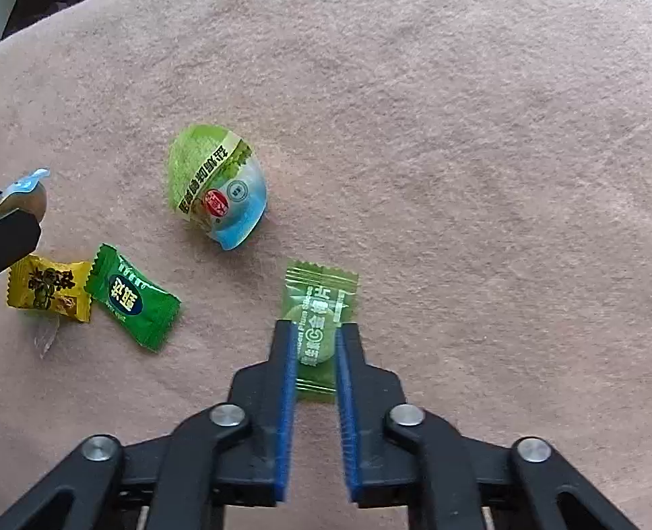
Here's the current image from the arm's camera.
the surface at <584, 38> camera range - 13 cm
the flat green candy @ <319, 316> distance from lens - 13 cm
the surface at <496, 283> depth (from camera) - 13 cm
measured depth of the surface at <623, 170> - 12 cm
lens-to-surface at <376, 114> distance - 14 cm
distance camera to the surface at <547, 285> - 13 cm
